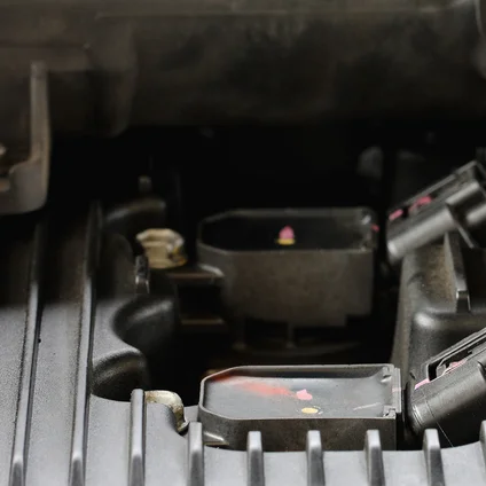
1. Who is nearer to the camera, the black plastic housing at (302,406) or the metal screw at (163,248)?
It's the black plastic housing.
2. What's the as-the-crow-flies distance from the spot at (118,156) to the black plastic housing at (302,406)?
It comes to 6.2 inches.
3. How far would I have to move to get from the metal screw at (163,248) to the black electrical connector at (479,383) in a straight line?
That's roughly 5.7 inches.
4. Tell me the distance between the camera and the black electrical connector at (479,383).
About 16.9 inches.
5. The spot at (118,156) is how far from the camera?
It's 22.2 inches away.
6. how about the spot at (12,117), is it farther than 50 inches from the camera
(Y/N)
N
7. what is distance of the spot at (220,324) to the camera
It's roughly 21.0 inches from the lens.
